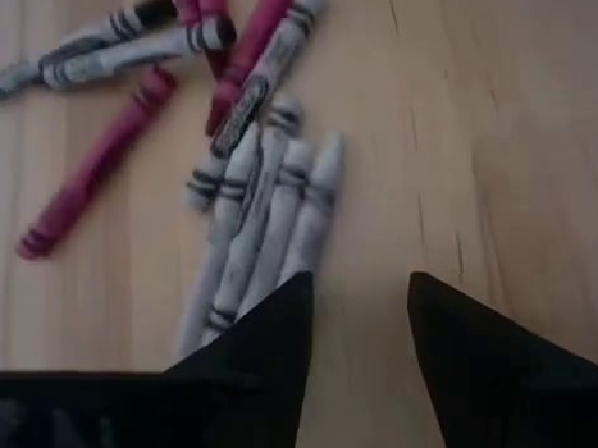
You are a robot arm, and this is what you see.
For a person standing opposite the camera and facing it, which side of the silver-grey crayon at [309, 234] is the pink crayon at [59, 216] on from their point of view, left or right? right
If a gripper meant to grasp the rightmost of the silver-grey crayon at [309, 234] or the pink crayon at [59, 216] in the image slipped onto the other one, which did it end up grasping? the pink crayon
